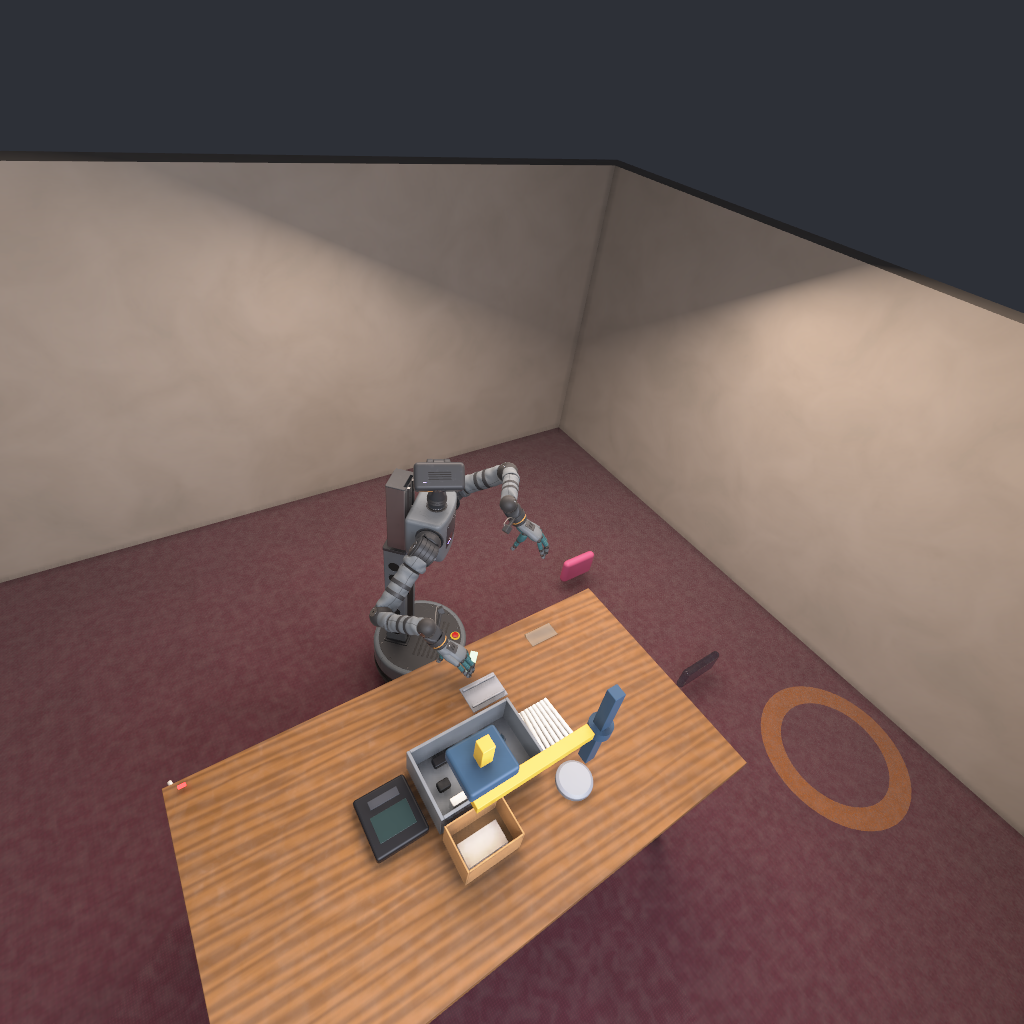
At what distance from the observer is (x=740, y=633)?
3.245m

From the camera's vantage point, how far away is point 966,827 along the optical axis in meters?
2.563

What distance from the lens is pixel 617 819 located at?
1.675 m

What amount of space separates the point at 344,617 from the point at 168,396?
1.421 m

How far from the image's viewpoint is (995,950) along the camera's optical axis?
87.05 inches

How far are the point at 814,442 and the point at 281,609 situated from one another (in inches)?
115.16

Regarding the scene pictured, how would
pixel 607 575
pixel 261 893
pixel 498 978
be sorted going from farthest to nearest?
pixel 607 575 → pixel 498 978 → pixel 261 893

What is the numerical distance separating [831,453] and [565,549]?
158.2 cm

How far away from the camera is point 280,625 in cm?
290.0

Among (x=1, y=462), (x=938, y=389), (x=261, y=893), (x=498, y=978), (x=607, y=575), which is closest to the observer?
(x=261, y=893)

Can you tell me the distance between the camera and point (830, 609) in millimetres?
3043

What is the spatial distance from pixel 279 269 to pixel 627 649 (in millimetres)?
2385

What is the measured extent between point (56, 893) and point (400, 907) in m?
1.472

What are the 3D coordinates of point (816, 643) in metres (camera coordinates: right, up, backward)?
(1.747, -0.755, -3.181)

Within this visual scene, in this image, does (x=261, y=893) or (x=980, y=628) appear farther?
(x=980, y=628)

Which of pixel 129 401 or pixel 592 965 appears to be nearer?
pixel 592 965

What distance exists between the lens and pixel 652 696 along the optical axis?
200.0 centimetres

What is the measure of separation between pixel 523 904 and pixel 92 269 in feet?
9.278

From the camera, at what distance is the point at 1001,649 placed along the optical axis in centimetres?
241.6

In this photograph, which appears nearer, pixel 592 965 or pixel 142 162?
pixel 592 965

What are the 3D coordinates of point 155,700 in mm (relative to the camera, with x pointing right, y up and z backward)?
(-1626, -860, -2529)

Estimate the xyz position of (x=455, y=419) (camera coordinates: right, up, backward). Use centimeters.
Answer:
(-40.1, 65.7, -393.6)

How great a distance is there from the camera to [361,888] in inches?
57.75
